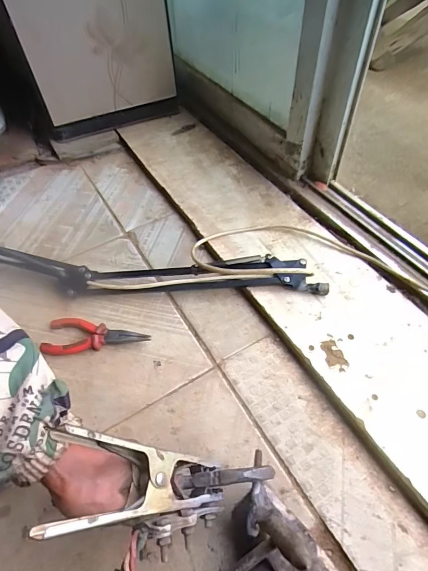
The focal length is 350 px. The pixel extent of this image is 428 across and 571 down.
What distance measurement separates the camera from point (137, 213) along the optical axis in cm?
63.9

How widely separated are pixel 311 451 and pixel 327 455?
0.017 m

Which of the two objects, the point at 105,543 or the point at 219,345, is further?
the point at 219,345

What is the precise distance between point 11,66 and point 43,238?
1.671ft

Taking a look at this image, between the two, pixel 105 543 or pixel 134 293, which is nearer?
pixel 105 543

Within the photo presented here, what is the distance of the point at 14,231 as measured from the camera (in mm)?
619

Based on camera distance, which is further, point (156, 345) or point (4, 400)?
point (156, 345)

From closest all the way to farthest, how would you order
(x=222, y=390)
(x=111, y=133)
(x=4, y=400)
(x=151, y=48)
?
(x=4, y=400) → (x=222, y=390) → (x=151, y=48) → (x=111, y=133)

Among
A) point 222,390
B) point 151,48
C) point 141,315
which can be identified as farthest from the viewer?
point 151,48

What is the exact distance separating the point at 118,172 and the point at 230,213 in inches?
10.25

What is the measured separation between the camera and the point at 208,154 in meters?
0.706

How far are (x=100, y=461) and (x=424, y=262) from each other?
498mm

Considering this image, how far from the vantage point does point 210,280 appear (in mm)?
518

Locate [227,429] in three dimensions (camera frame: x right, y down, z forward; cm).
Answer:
(1.5, 16.7, 41.0)

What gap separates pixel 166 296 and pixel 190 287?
39 mm

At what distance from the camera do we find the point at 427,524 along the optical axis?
35.1cm

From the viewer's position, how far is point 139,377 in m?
0.455

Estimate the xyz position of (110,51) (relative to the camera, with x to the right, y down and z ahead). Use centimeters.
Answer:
(-18.8, -42.2, 63.7)

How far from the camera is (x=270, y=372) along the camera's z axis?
453 millimetres

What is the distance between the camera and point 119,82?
0.698 meters

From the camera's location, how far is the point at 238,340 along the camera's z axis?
48.2 centimetres

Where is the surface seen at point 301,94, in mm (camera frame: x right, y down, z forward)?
(131, -287, 529)

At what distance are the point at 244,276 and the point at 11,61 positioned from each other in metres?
0.772
